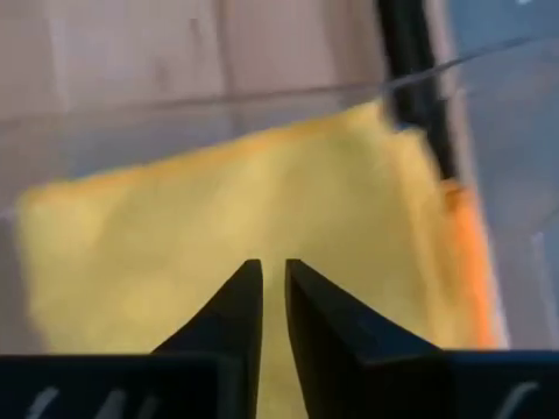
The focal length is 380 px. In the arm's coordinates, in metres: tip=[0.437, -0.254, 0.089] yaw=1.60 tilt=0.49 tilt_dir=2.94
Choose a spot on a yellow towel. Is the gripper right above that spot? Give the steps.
Yellow towel: at (213, 234)
Going straight down, the gripper lands at: (236, 267)
Gap right in the image ~ -0.014 m
Gap up in the image ~ 0.015 m
Image right, in the arm's axes = (cos(yaw), sin(yaw)) = (cos(1.60), sin(1.60)) = (-0.029, 1.000)
Image up, in the arm's axes = (-sin(yaw), cos(yaw)) = (-1.000, -0.029)
Move = gap right * image right + gap up * image up = -0.014 * (-0.029, 1.000) + 0.015 * (-1.000, -0.029) = (-0.015, -0.014) m
Goal = tip + move = (0.437, -0.254) + (-0.015, -0.014) = (0.422, -0.268) m
Distance to move = sqrt((-0.015)**2 + (-0.014)**2) = 0.021 m
Lined up (within 0.02 m)? 0.021 >= 0.02, so no
